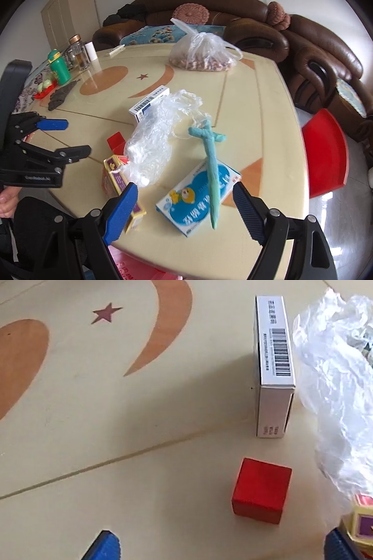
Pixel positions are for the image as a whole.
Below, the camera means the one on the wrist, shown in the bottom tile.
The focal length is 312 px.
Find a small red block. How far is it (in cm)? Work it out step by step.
Location: (260, 490)
Endpoints: (235, 484), (286, 497)
Span in pixels = √((286 − 235)² + (497 − 484)²) = 53 px
Physical span ≈ 3.0 cm
Distance from the camera = focal length × physical span ÷ span in pixels = 312 × 3.0 ÷ 53 = 17.7 cm
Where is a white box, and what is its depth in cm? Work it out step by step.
Location: (273, 366)
Endpoints: (259, 367), (293, 367)
Span in pixels = 293 − 259 = 34 px
Physical span ≈ 1.9 cm
Distance from the camera = focal length × physical span ÷ span in pixels = 312 × 1.9 ÷ 34 = 17.4 cm
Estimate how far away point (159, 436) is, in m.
0.230
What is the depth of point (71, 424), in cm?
24.4
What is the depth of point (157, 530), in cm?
20.0
